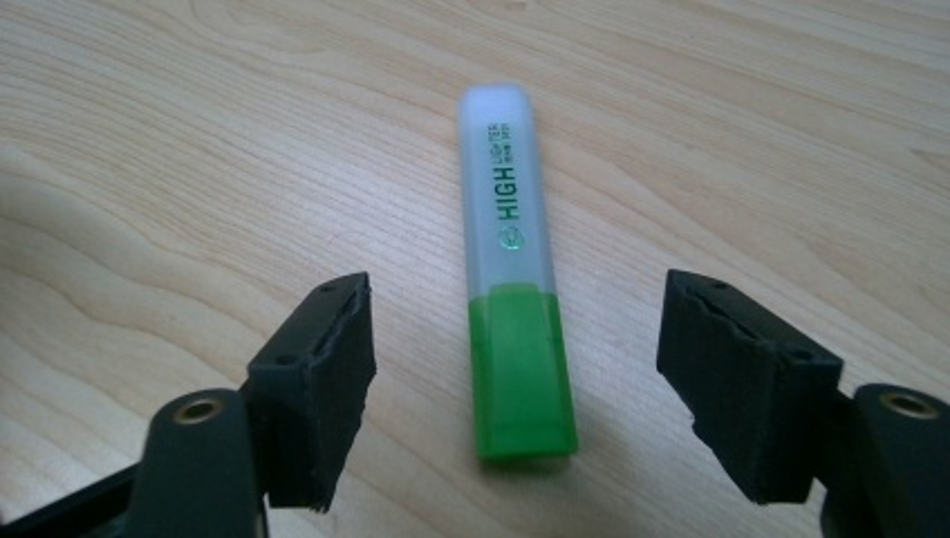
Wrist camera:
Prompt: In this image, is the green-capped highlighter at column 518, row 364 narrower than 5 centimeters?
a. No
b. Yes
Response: b. Yes

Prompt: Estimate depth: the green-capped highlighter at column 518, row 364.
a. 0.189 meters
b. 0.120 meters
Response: b. 0.120 meters

